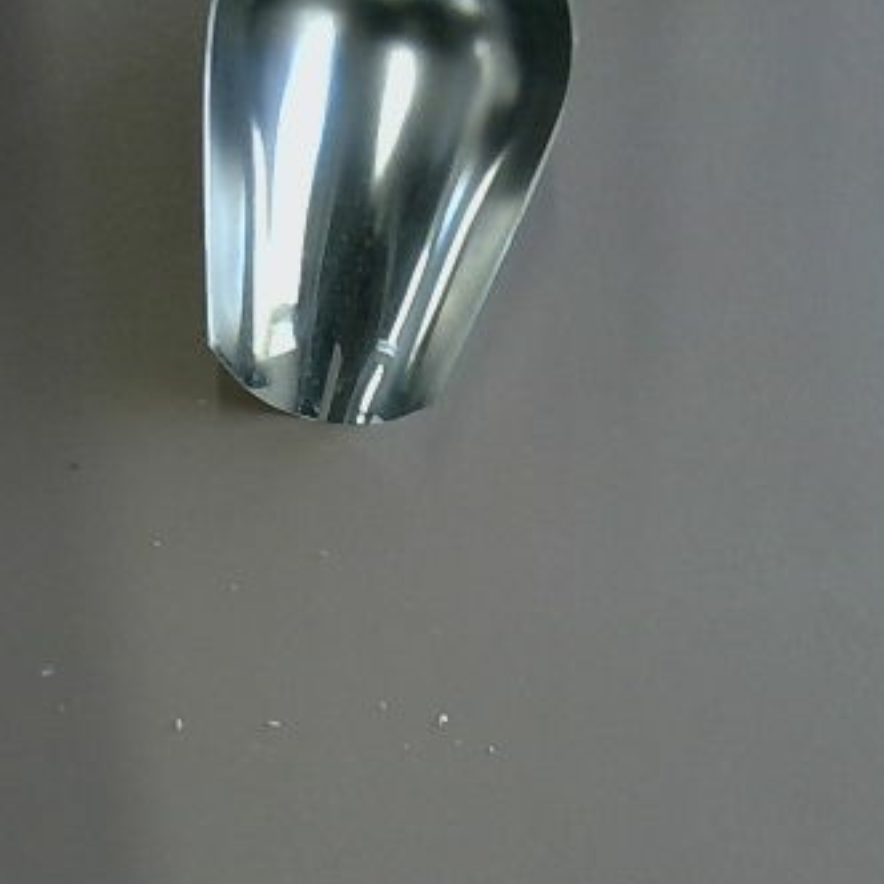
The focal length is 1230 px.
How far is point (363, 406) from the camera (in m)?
0.353
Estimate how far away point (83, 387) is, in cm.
36.6
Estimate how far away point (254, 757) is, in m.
0.377
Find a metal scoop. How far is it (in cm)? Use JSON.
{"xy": [390, 86], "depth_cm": 33.6}
